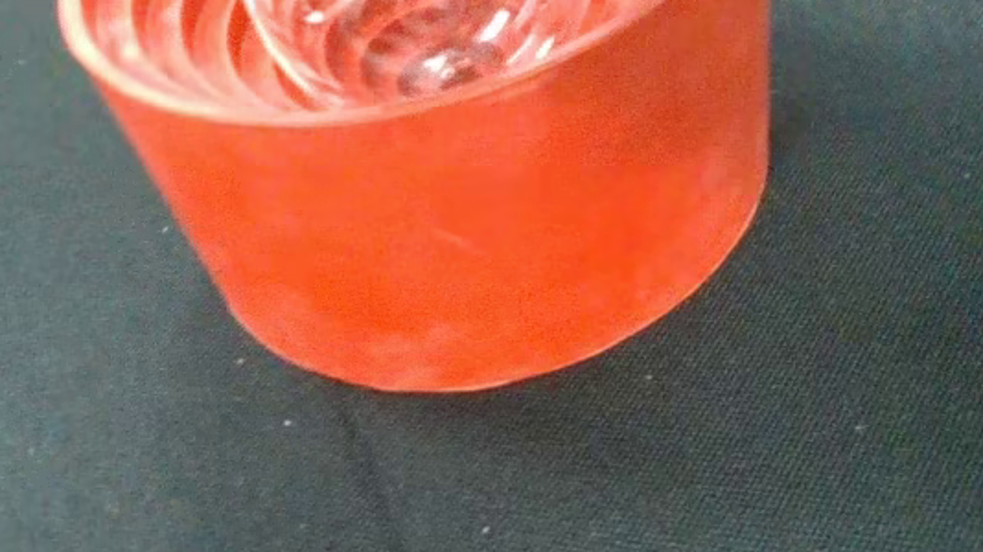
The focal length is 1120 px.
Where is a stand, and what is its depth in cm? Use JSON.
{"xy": [462, 243], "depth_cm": 13.4}
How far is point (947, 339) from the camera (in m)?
0.15
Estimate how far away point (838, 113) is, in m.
0.17
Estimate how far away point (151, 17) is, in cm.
15.4
